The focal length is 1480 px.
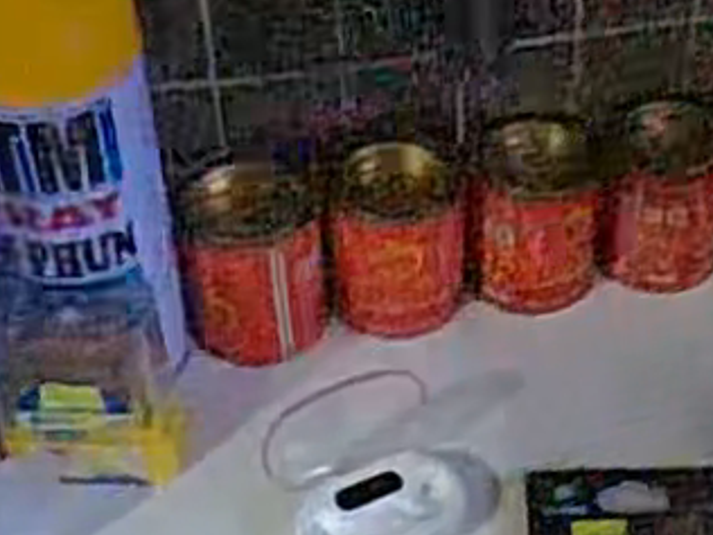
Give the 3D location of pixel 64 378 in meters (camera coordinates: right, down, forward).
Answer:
(-0.102, 0.039, 0.541)

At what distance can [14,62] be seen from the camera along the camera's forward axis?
501 mm

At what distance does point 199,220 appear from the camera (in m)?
0.60

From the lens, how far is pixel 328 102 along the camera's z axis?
60.2 centimetres

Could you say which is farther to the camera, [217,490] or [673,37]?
[673,37]

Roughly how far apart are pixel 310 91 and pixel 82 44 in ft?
0.39

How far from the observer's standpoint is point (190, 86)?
59.4 cm

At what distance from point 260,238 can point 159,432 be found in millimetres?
85

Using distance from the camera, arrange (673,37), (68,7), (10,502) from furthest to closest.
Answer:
(673,37) > (10,502) > (68,7)

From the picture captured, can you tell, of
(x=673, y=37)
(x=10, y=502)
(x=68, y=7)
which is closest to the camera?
(x=68, y=7)

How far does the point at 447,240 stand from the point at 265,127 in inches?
3.35

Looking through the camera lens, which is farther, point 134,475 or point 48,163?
point 134,475

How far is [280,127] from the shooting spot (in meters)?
0.60

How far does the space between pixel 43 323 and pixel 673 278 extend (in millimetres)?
269

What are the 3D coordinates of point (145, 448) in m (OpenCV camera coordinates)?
(-0.079, 0.068, 0.570)

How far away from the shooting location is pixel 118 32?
1.675 feet

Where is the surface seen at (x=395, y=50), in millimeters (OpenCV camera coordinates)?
(16, -87, 601)

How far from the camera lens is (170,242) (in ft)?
1.92

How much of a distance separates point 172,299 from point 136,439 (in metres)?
0.06

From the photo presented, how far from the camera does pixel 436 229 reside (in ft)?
1.97

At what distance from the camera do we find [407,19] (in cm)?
59.8

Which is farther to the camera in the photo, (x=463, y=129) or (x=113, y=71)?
(x=463, y=129)

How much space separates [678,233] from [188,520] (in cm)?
24.2
